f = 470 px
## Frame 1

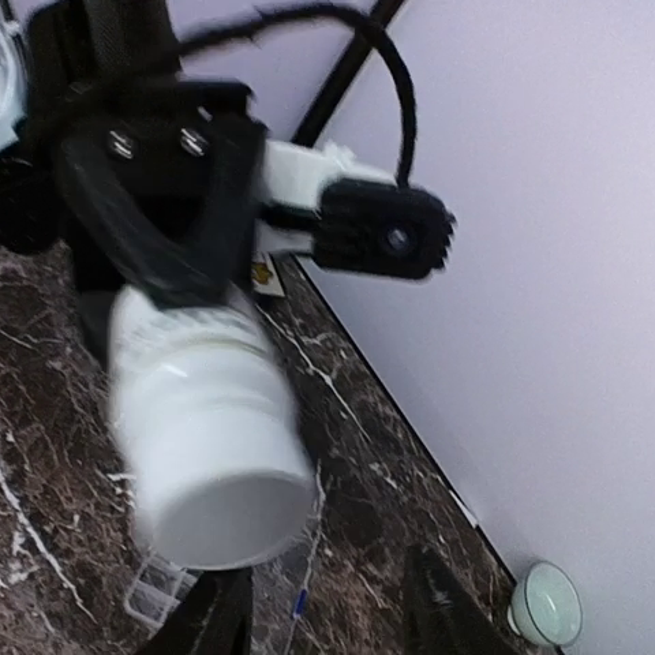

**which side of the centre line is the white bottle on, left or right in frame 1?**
left

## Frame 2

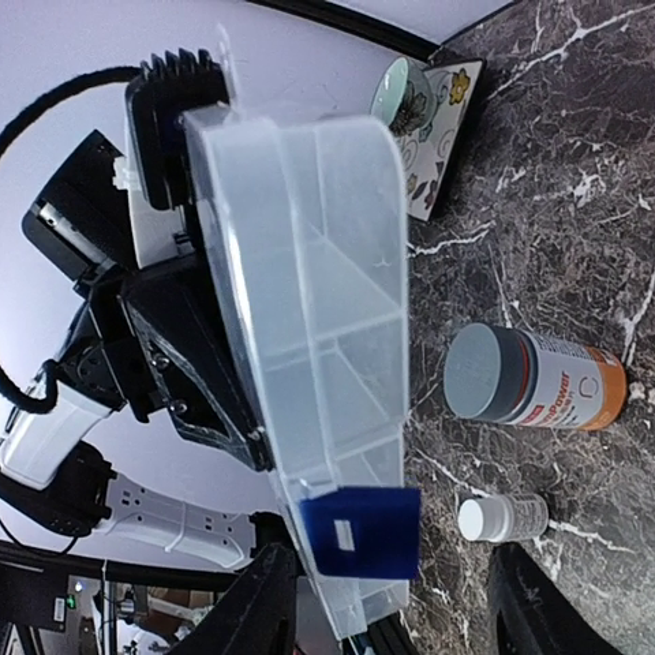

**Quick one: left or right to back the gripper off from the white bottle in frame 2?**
left

